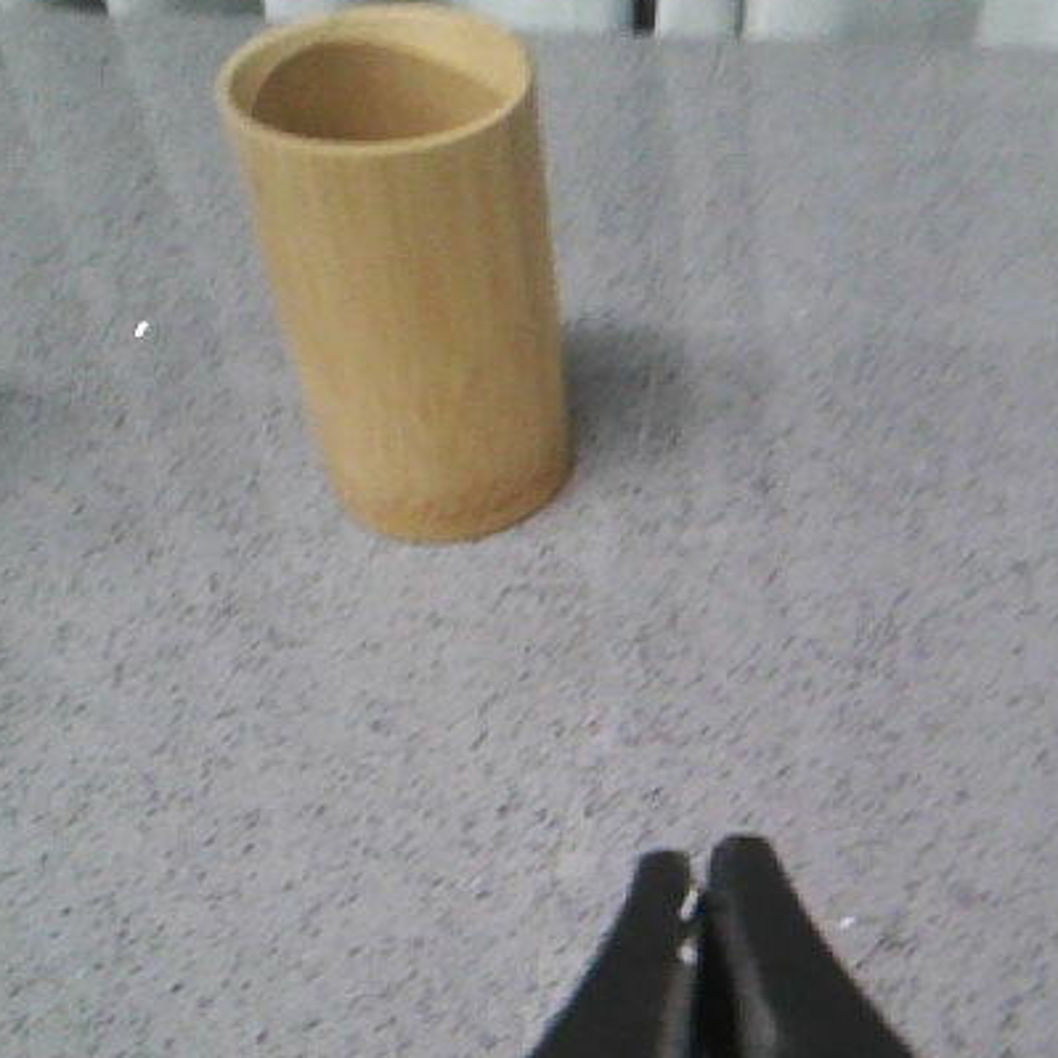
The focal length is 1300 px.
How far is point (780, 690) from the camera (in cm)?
36.1
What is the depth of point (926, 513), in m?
0.413
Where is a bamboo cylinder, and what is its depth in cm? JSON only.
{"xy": [425, 152], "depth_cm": 31.0}
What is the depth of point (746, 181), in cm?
55.8
